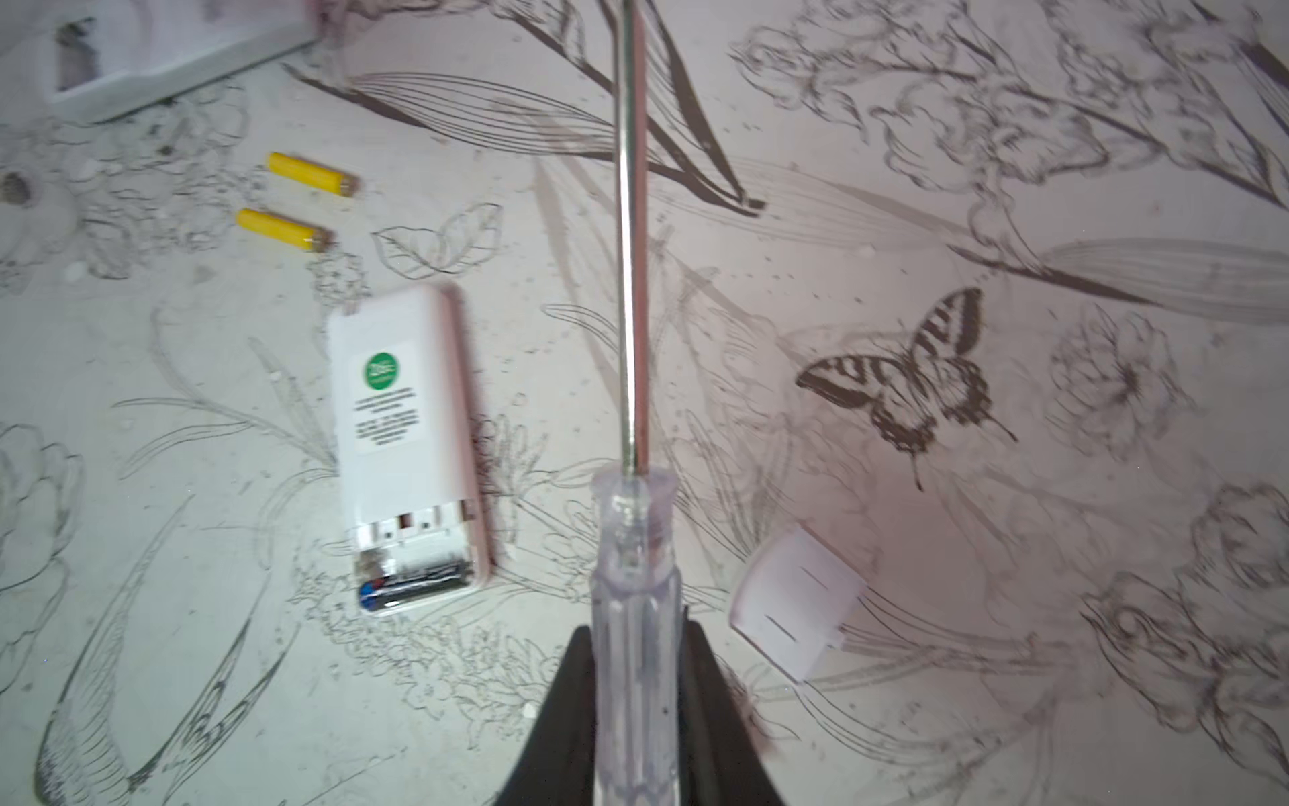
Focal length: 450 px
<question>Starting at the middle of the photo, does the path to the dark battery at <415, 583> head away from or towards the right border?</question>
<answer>Away from</answer>
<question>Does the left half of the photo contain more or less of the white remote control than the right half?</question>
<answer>More</answer>
